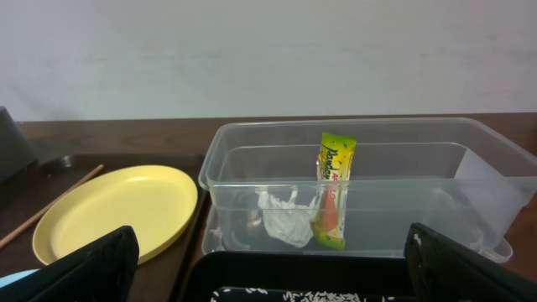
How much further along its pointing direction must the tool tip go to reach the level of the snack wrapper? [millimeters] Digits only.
234
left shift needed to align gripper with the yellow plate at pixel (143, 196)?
Yes
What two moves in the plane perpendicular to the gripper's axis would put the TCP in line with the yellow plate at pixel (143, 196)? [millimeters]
left: 175; down: 147
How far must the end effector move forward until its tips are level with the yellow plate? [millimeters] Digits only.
247
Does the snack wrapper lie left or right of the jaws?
right
